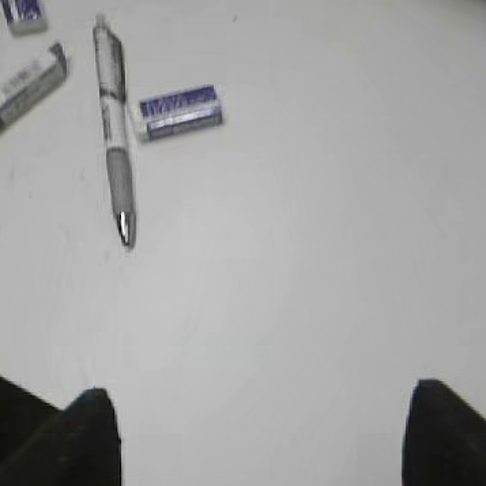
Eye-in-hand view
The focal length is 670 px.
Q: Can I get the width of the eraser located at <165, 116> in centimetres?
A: Approximately 2.2 cm
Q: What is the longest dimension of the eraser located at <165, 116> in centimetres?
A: Approximately 4.7 cm
